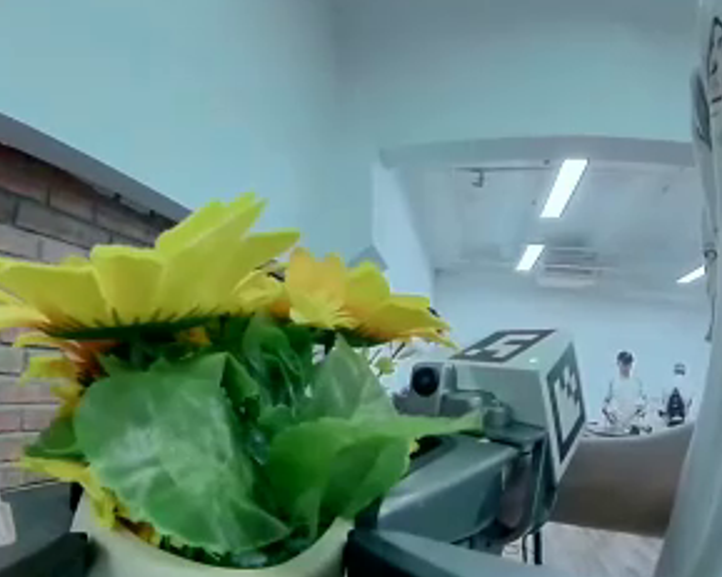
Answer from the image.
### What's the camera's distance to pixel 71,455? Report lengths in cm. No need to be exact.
Close to 6cm.

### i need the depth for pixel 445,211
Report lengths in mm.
I'd say 4473mm.

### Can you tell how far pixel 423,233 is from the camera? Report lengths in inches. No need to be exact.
About 199in.

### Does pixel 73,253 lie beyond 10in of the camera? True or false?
true

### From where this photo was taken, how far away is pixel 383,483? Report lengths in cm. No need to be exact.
Maybe 8cm.

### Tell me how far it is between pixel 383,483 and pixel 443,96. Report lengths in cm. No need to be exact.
Roughly 207cm.

